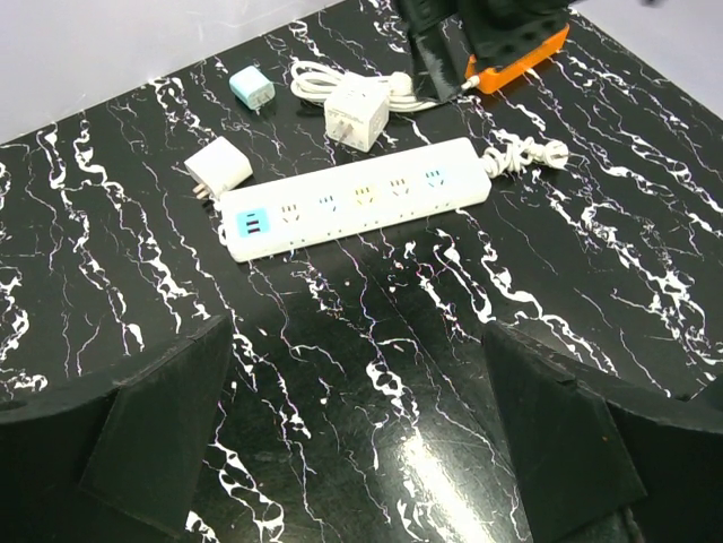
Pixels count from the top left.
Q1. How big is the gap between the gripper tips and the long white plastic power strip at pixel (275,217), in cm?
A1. 35.4 centimetres.

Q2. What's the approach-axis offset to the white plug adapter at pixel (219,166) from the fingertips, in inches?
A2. 13.4 inches.

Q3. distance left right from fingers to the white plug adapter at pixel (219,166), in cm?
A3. Left by 16.6 centimetres.

